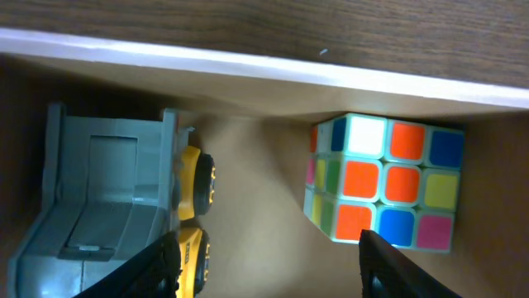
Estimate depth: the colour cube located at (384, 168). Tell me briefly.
Roughly 11.7 cm from the viewpoint.
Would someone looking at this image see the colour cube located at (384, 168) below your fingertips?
No.
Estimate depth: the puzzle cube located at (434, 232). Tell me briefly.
Roughly 11.9 cm from the viewpoint.
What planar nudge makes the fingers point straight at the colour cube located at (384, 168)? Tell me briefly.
Correction is 5.4 cm to the right and 1.5 cm up.
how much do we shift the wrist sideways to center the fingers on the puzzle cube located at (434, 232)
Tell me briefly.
7.7 cm to the right, more or less.
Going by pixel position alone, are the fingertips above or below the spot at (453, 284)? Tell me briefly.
In the photo, the fingertips are above the spot at (453, 284).
